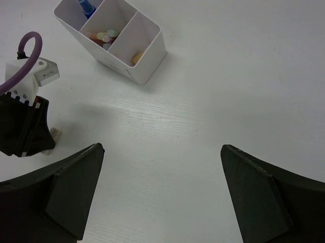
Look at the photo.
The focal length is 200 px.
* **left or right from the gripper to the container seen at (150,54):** Left.
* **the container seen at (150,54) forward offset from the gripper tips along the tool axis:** 24.2 centimeters.
